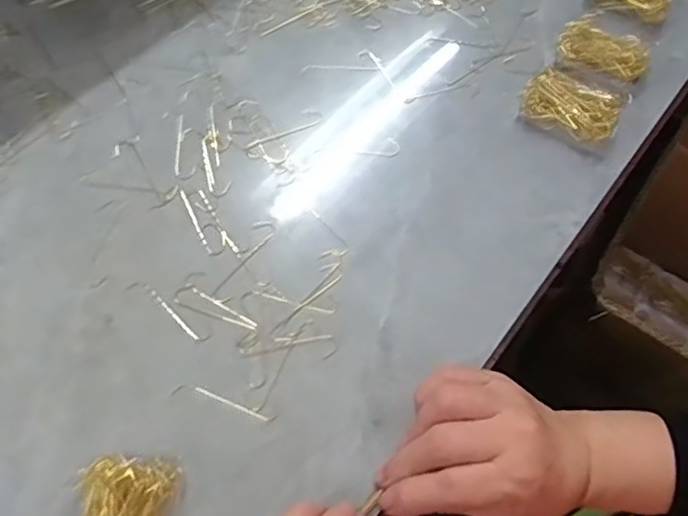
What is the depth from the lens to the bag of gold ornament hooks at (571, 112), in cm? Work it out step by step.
Opposite edges: (524, 87), (616, 128)
Physical size parallel to the image plane: about 7.8 cm
Size in pixels = sqrt((616 - 524)^2 + (128 - 87)^2) = 101 px
Focal length: about 630 px
Distance from the camera = focal length * physical size / size in pixels = 630 * 7.8 / 101 = 48.7 cm
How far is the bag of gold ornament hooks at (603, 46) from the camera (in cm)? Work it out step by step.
Opposite edges: (560, 34), (649, 64)
Physical size parallel to the image plane: about 7.7 cm
Size in pixels = sqrt((649 - 560)^2 + (64 - 34)^2) = 94 px
Distance from the camera = focal length * physical size / size in pixels = 630 * 7.7 / 94 = 51.6 cm
